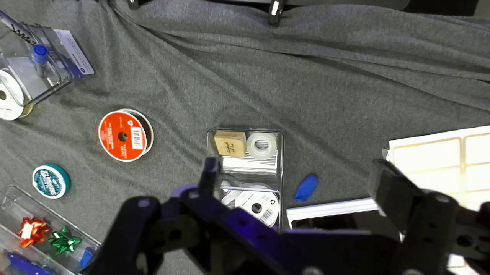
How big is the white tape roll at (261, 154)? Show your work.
Real size: about 5.3 cm
Opposite edges: (247, 146), (276, 146)
Size in the image = 276 - 247 = 29 px
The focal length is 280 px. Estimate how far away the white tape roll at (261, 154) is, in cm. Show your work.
Distance = focal length * real size / size in the image = 280 * 5.3 / 29 = 51.2 cm
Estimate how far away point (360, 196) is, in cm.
51.9
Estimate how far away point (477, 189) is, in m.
0.476
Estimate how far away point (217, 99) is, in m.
0.511
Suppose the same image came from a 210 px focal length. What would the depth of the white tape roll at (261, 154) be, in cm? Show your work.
Distance = focal length * real size / size in the image = 210 * 5.3 / 29 = 38.4 cm
